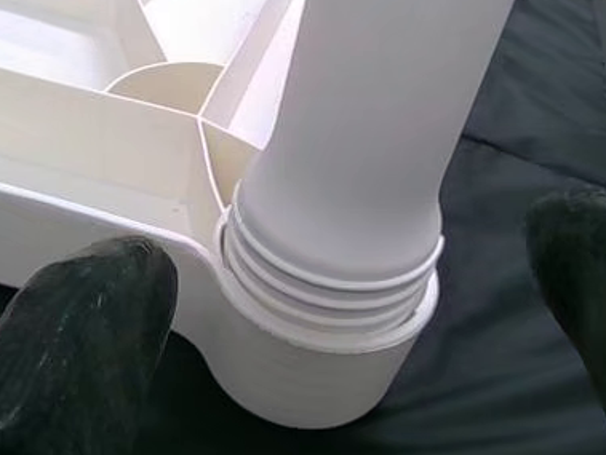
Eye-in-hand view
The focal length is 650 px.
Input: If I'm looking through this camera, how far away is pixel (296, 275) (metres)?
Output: 0.131
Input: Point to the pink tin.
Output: No pink tin in this image
